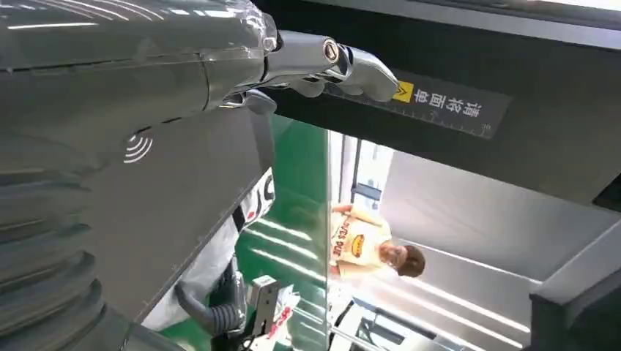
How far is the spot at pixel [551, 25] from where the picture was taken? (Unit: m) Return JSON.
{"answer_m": 0.249}
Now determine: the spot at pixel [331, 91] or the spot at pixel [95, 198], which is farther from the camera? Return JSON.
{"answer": "spot at pixel [331, 91]"}
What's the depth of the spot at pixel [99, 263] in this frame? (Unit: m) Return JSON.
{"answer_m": 0.292}
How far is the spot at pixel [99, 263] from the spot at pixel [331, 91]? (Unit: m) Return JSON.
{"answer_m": 0.291}
